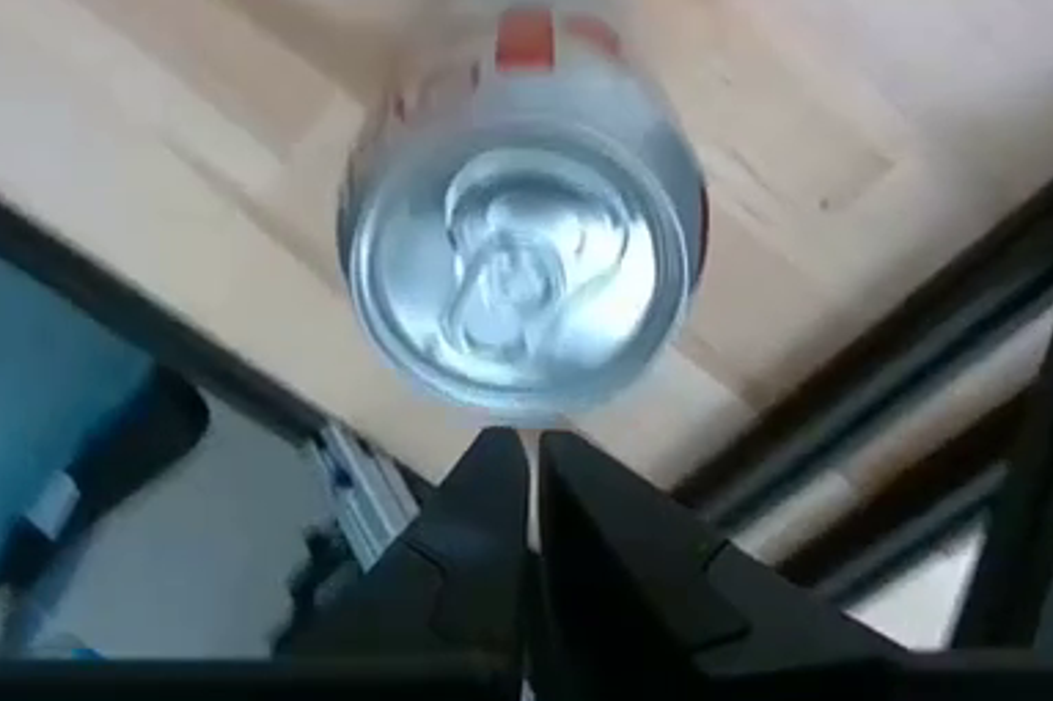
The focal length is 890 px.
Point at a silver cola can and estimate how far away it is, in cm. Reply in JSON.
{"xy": [526, 188], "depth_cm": 14.5}
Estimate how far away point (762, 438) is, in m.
0.30
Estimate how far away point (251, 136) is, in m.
0.27
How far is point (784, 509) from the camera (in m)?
0.32
